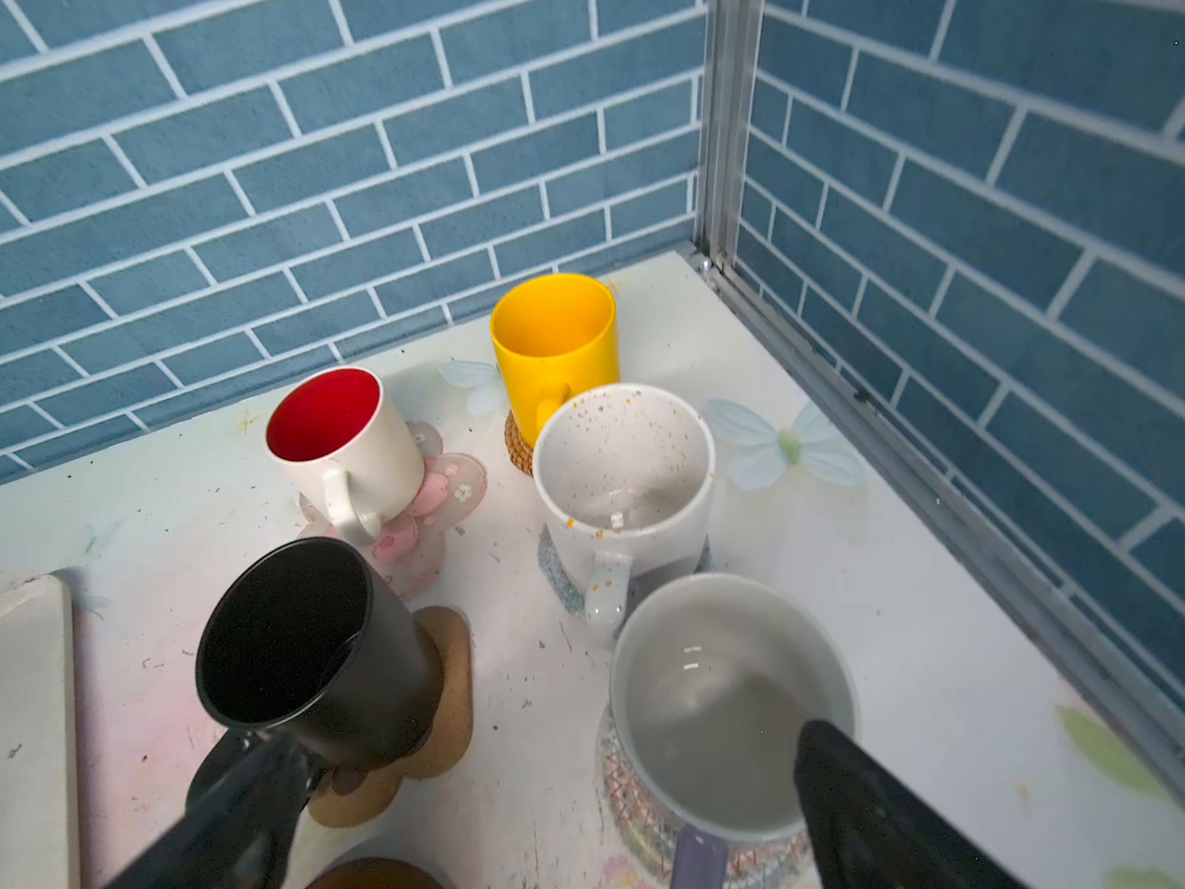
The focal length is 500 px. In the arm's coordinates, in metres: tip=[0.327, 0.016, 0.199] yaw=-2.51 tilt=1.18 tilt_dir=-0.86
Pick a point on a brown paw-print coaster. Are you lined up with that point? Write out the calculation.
Brown paw-print coaster: pixel (452, 697)
Where the gripper would land if it went straight down: (616, 852)
Gap right in the picture ≈ -0.087 m
Gap up in the picture ≈ 0.067 m
Picture right, in the arm's axes = (cos(yaw), sin(yaw)) = (cos(-2.51), sin(-2.51)) = (-0.807, -0.590)
Picture up, in the arm's axes = (-sin(yaw), cos(yaw)) = (0.590, -0.807)
Move = gap right * picture right + gap up * picture up = -0.087 * (-0.807, -0.590) + 0.067 * (0.590, -0.807) = (0.110, -0.003) m
New position = tip + move = (0.327, 0.016) + (0.110, -0.003) = (0.437, 0.013) m
Distance to move = sqrt(0.110^2 + (-0.003)^2) = 0.110 m
Lined up (within 0.02 m)? 0.110 >= 0.02, so no
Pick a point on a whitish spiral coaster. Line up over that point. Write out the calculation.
Whitish spiral coaster: pixel (621, 792)
Where the gripper would land if it went straight down: (616, 852)
Gap right in the picture ≈ 0.005 m
Gap up in the picture ≈ 0.022 m
Picture right, in the arm's axes = (cos(yaw), sin(yaw)) = (cos(-2.51), sin(-2.51)) = (-0.807, -0.590)
Picture up, in the arm's axes = (-sin(yaw), cos(yaw)) = (0.590, -0.807)
Move = gap right * picture right + gap up * picture up = 0.005 * (-0.807, -0.590) + 0.022 * (0.590, -0.807) = (0.009, -0.021) m
New position = tip + move = (0.327, 0.016) + (0.009, -0.021) = (0.336, -0.005) m
Distance to move = sqrt(0.009^2 + (-0.021)^2) = 0.023 m
Lined up already (within 0.02 m)? 0.023 >= 0.02, so no
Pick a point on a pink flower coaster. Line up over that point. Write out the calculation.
Pink flower coaster: pixel (436, 493)
Where the gripper would land if it went straight down: (616, 852)
Gap right in the picture ≈ -0.117 m
Gap up in the picture ≈ 0.209 m
Picture right, in the arm's axes = (cos(yaw), sin(yaw)) = (cos(-2.51), sin(-2.51)) = (-0.807, -0.590)
Picture up, in the arm's axes = (-sin(yaw), cos(yaw)) = (0.590, -0.807)
Move = gap right * picture right + gap up * picture up = -0.117 * (-0.807, -0.590) + 0.209 * (0.590, -0.807) = (0.218, -0.100) m
New position = tip + move = (0.327, 0.016) + (0.218, -0.100) = (0.545, -0.084) m
Distance to move = sqrt(0.218^2 + (-0.100)^2) = 0.240 m
Lined up already (within 0.02 m)? 0.240 >= 0.02, so no
